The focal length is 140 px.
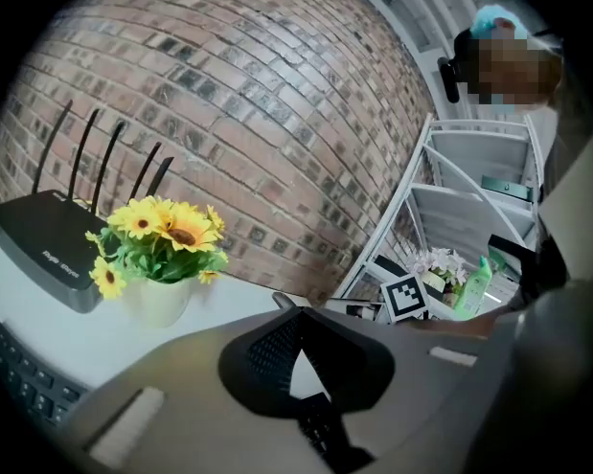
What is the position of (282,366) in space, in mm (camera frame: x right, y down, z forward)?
(-9, 82, 73)

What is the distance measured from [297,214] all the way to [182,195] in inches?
11.97

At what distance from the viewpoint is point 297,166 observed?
1.220 feet

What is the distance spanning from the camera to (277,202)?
1.256 feet

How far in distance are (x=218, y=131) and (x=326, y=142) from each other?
11.60 inches

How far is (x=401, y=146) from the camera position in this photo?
0.533 metres

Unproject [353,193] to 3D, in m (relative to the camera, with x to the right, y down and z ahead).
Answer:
(0.204, -0.156, 0.489)

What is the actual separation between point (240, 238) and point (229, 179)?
15.4cm

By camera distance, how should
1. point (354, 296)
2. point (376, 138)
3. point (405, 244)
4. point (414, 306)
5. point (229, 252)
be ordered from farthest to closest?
point (405, 244) > point (354, 296) > point (376, 138) > point (229, 252) > point (414, 306)

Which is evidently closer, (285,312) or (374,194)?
(285,312)

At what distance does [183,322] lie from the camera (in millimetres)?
179

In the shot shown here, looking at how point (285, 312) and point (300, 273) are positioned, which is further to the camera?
point (300, 273)

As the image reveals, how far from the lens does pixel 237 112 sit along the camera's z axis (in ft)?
0.859

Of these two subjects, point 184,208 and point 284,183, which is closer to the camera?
point 184,208

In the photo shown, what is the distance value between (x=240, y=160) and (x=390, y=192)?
0.634 meters

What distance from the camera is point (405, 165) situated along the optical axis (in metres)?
0.584

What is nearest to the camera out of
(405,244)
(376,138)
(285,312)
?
(285,312)

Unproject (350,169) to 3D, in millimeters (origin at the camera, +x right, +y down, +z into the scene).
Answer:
(183, -230, 450)

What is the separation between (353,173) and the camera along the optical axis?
460 mm

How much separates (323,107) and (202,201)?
1.401 ft

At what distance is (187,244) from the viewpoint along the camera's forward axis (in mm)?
144

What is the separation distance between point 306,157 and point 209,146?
249 mm

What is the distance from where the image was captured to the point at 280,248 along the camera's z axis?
0.435 metres
